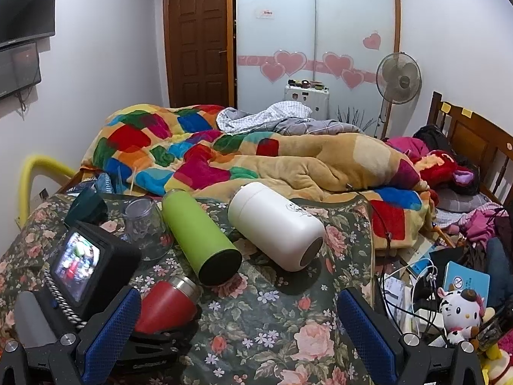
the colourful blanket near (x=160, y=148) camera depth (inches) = 34
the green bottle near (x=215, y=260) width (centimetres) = 6
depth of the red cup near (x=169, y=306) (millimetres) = 238
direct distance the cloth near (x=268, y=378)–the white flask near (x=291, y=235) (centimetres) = 17
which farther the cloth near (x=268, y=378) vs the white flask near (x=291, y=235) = white flask
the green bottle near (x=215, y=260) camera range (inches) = 11
